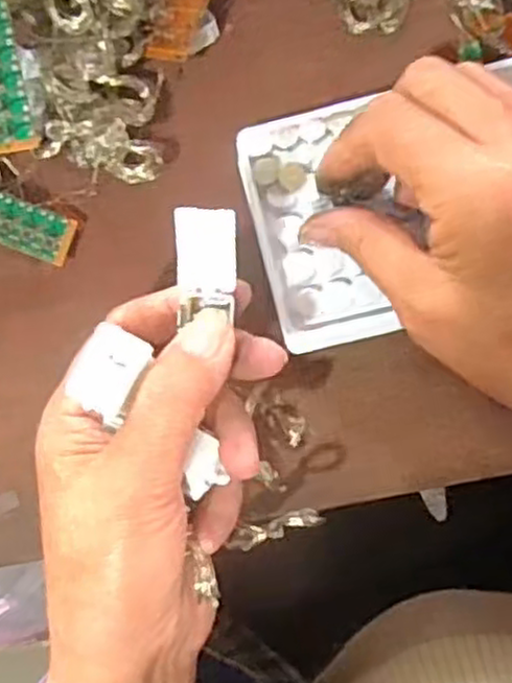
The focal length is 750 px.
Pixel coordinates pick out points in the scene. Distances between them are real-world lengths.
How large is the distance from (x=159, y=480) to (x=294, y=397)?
4.23 inches

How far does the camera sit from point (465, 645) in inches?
15.50

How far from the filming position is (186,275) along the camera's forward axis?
254mm

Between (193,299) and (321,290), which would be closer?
(193,299)

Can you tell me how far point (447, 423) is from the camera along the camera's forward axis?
32.2 centimetres

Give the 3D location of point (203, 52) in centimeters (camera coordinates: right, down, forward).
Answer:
(-2.5, -13.6, 35.2)

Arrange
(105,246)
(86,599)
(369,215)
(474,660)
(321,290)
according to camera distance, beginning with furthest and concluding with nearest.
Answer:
(474,660) → (105,246) → (321,290) → (369,215) → (86,599)

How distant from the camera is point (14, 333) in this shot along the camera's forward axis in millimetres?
332

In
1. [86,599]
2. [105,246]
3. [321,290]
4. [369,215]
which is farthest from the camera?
[105,246]

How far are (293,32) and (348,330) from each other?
0.15m

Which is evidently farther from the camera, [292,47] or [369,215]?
[292,47]

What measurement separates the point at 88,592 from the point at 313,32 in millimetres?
267

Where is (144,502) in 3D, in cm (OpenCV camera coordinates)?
(-3.5, 5.1, 23.4)

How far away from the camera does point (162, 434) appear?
0.768 ft

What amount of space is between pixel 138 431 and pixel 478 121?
149 millimetres

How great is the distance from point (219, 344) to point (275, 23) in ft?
0.61

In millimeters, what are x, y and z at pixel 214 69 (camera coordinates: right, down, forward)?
(-20, -129, 354)

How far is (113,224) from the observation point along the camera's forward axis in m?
0.35

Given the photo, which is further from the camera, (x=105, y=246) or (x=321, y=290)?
(x=105, y=246)

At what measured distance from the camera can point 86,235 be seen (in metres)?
0.34

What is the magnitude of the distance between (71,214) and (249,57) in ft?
0.37

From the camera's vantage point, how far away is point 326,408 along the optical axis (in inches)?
12.95

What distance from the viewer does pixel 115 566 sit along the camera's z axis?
9.26 inches
